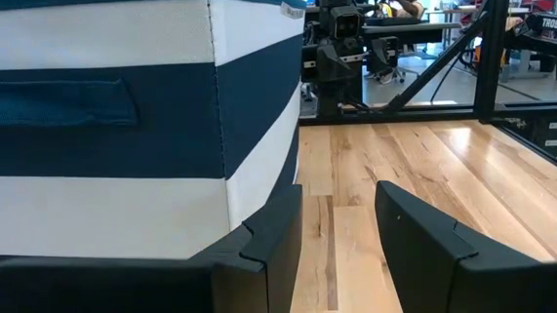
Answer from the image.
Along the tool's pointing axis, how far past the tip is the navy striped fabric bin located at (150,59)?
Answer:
Approx. 0.066 m.
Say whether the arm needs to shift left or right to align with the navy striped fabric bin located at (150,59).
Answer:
Confirmed: left.
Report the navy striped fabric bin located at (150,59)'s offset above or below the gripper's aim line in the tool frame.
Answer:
You'd move 0.040 m up.
